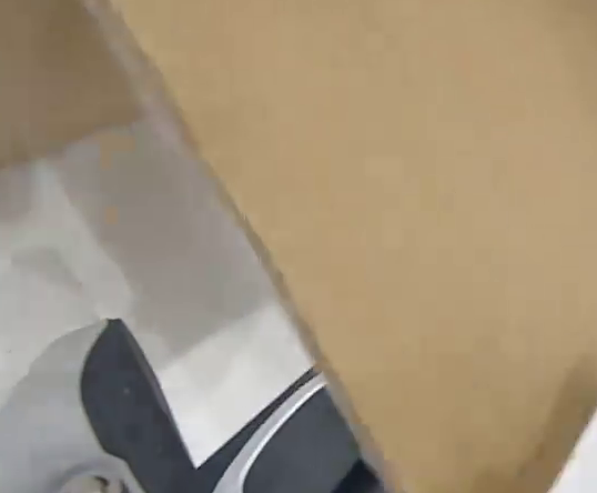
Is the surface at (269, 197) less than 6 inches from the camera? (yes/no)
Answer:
Yes
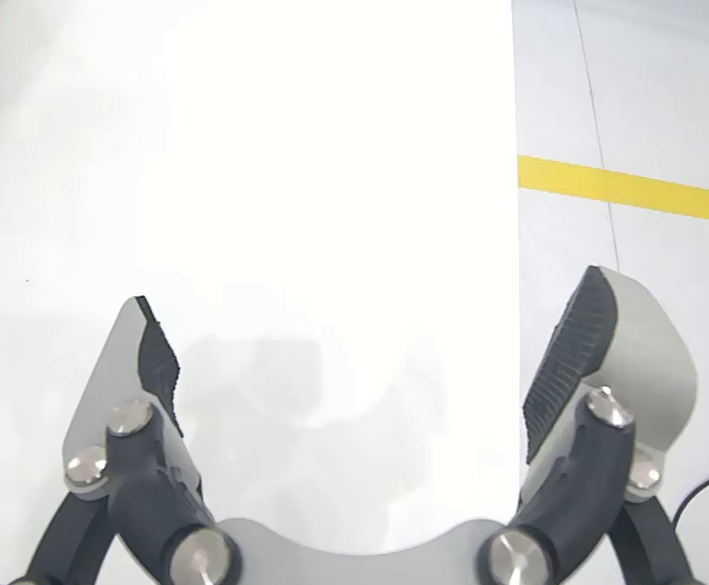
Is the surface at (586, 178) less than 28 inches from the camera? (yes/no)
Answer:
No
